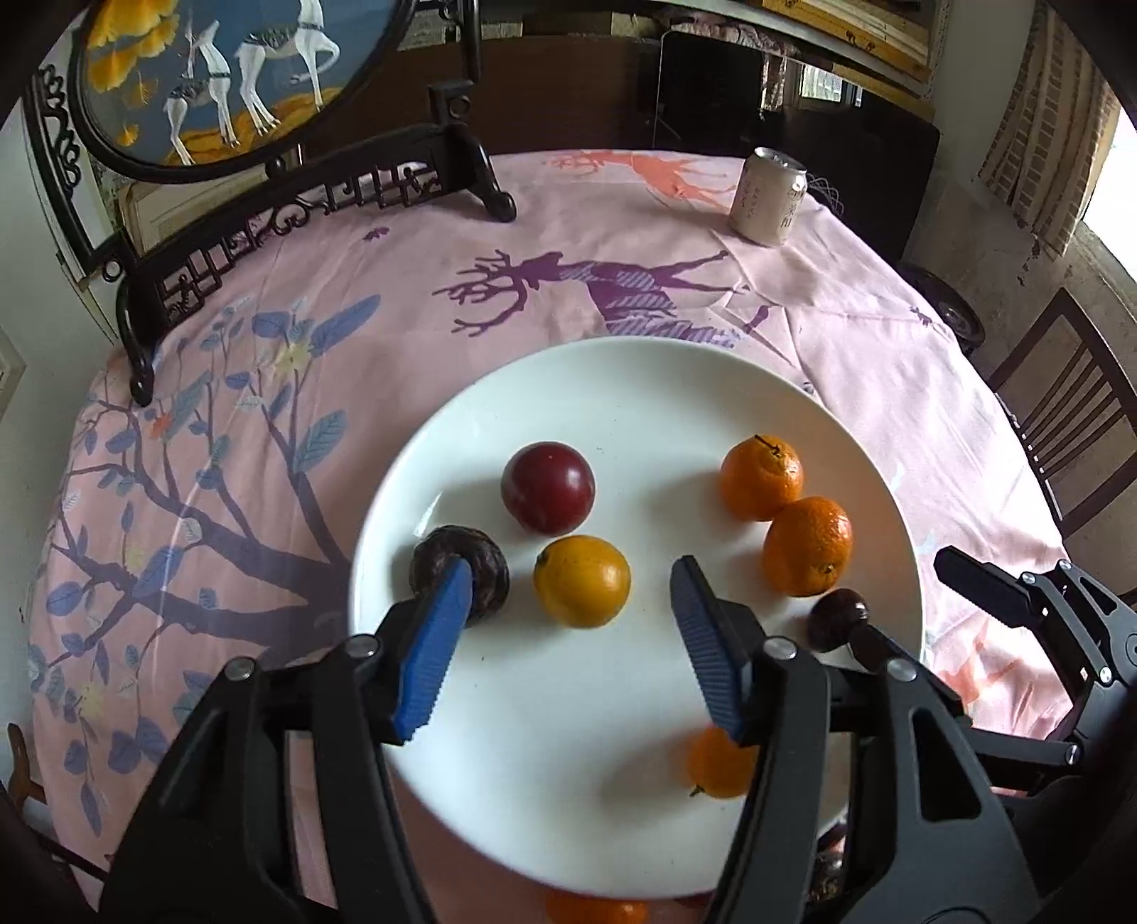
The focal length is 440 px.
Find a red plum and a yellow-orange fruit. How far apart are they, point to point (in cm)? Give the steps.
Red plum: pixel (548, 487), depth ≈ 17.0 cm
Yellow-orange fruit: pixel (581, 581), depth ≈ 14.8 cm
Gap in the image plane ≈ 3.4 cm
Depth gap = 17.0 - 14.8 = 2.2 cm
Distance = √(gap in the image plane² + depth gap²) = √(3.4² + 2.2²) = 4.0 cm
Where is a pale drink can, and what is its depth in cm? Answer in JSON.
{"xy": [769, 196], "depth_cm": 32.0}
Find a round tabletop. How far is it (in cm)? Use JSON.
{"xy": [818, 370], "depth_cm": 26.6}
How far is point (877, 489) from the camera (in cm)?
18.4
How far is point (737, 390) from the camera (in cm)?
22.0
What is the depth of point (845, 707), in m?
0.06
